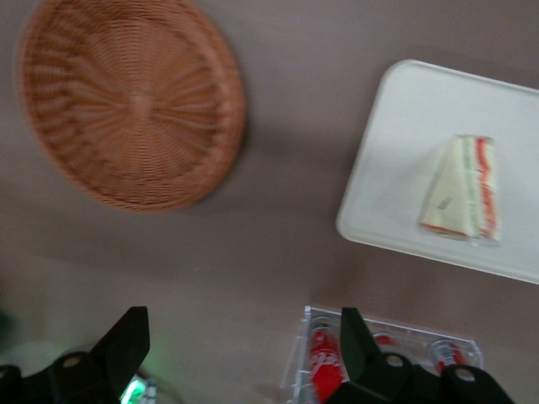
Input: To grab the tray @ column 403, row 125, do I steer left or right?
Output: right
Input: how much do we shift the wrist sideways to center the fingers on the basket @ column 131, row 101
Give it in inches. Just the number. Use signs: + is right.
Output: -7.2
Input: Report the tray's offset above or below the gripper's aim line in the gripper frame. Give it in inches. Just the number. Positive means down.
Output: -4.5
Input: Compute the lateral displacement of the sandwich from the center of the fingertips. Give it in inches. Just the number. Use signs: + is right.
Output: 10.0
